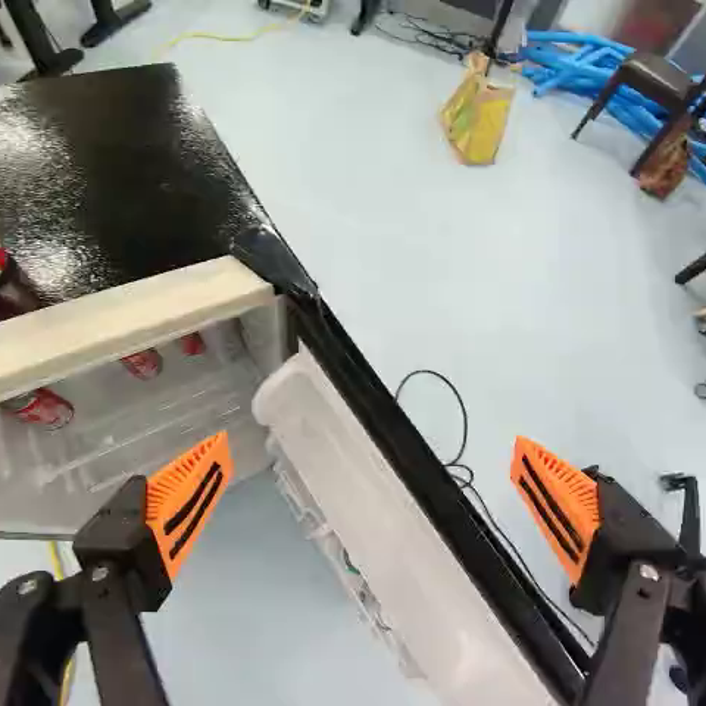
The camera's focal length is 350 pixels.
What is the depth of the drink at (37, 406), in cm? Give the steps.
Actual size ≈ 5.8 cm
Edges: (28, 422), (48, 390)
Apparent size = √((48 − 28)² + (422 − 390)²) = 38 px
Distance = focal length × actual size ÷ apparent size = 350 × 5.8 ÷ 38 = 53.4 cm
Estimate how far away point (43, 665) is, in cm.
9.3
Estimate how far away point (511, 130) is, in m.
2.153
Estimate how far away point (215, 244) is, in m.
0.344
